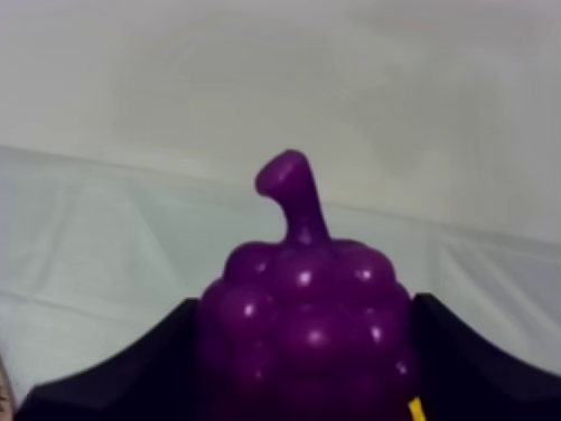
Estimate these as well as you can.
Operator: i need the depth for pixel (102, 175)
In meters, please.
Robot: 0.546 m, roughly.
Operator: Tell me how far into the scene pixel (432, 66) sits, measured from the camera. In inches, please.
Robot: The depth is 17.2 in.
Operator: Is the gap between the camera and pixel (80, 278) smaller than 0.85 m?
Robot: yes
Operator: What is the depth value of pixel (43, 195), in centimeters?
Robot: Roughly 50.9 cm.
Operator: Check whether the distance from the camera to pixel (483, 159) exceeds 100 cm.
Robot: no
